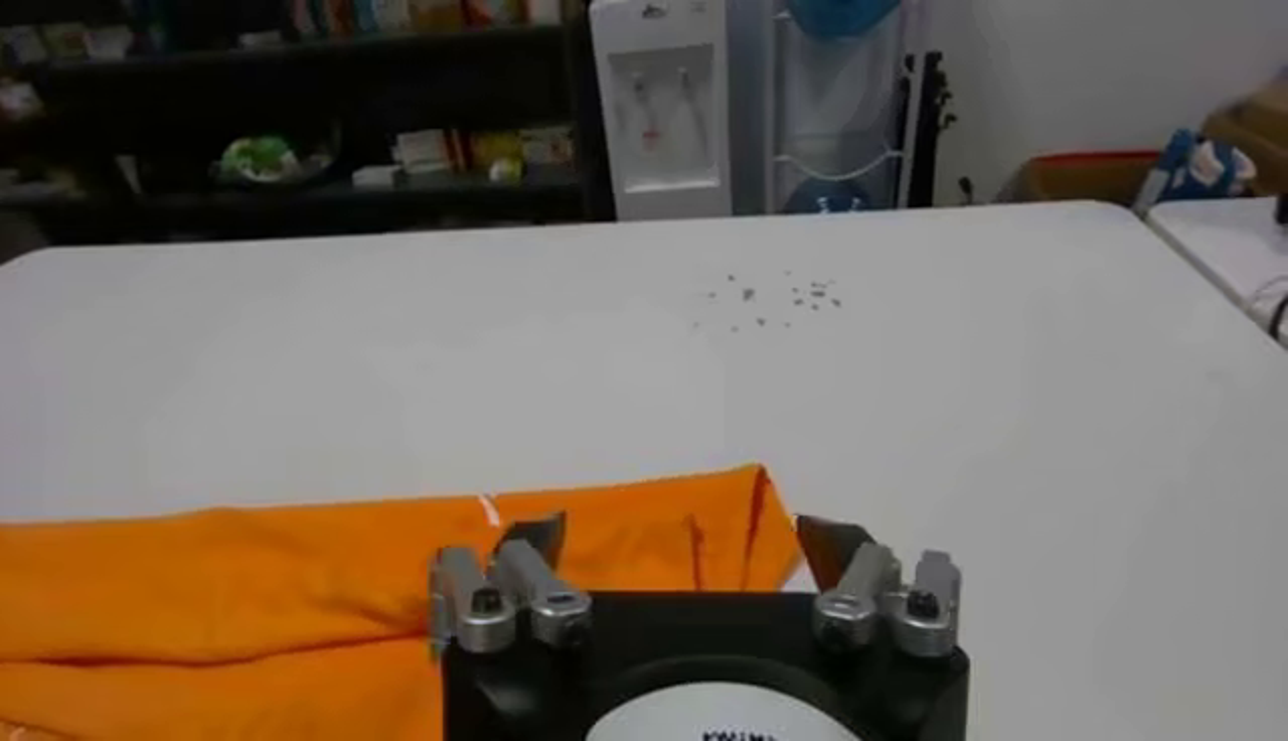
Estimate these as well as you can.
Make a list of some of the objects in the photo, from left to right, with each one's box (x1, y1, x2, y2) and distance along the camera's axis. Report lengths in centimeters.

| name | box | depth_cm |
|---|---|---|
| orange cloth | [0, 467, 797, 741] | 32.3 |
| white table | [0, 203, 1288, 741] | 39.9 |
| black shelf | [0, 167, 584, 244] | 179.4 |
| black shelf | [24, 26, 572, 151] | 189.4 |
| white water dispenser | [590, 0, 733, 219] | 150.8 |
| white metal rack | [763, 0, 926, 213] | 186.4 |
| cardboard box | [1014, 151, 1159, 207] | 182.3 |
| white table | [1149, 197, 1288, 326] | 51.2 |

